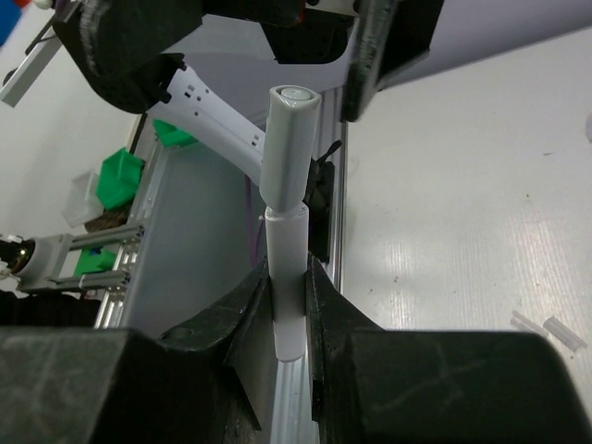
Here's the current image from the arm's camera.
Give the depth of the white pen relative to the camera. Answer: 4 inches
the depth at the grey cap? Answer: 3 inches
